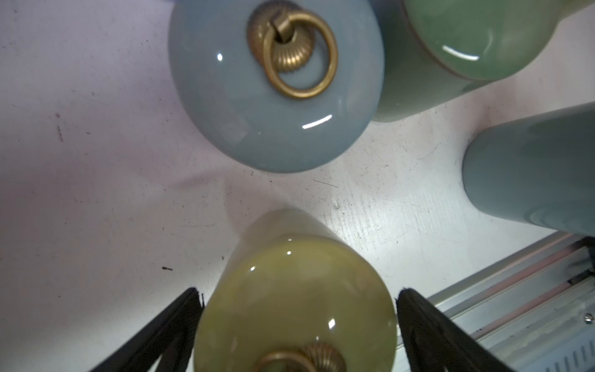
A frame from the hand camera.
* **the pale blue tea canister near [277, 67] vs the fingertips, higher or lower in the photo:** higher
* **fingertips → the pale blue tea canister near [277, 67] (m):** 0.090
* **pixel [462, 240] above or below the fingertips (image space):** above
